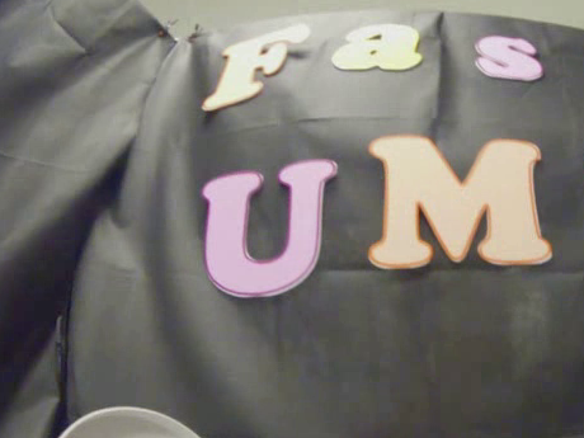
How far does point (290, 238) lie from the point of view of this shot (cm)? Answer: roughly 80.3 cm
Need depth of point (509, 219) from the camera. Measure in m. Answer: roughly 0.691 m
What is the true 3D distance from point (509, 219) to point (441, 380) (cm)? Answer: roughly 36.4 cm
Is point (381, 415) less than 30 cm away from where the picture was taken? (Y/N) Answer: N
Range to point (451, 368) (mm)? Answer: roughly 623 mm
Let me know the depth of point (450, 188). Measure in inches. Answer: roughly 29.2 in
